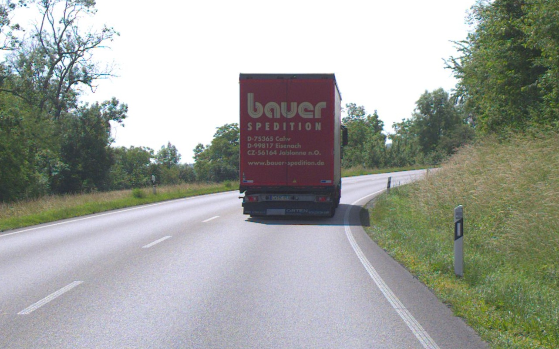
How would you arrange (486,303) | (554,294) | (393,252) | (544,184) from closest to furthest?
1. (486,303)
2. (554,294)
3. (393,252)
4. (544,184)

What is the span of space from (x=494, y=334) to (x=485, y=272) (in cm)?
744

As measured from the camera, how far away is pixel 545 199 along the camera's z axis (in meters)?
26.3

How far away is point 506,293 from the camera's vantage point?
16.6m

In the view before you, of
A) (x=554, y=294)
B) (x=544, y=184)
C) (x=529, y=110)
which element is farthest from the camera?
(x=529, y=110)

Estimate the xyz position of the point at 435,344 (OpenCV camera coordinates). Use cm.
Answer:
(133, 145, 1274)

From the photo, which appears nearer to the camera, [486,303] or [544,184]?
[486,303]

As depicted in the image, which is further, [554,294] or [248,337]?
[554,294]

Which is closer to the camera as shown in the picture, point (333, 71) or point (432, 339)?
point (432, 339)

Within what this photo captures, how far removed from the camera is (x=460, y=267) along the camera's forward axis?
71.3 feet

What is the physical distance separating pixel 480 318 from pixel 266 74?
2493cm

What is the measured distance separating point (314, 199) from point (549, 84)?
6.80m

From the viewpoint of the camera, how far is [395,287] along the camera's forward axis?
1862 cm

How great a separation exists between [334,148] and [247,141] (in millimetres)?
2259

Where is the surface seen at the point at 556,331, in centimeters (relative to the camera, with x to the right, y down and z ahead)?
(258, 146, 1393)

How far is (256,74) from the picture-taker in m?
39.1

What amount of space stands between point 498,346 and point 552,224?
35.3 ft

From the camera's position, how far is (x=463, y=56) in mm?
70660

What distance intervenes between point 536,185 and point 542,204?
16.7 ft

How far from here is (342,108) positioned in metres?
38.8

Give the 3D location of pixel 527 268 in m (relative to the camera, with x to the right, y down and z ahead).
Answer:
(3.43, 1.29, 20.68)

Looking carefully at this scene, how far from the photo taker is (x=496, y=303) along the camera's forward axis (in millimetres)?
16223

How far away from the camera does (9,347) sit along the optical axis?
12307 mm
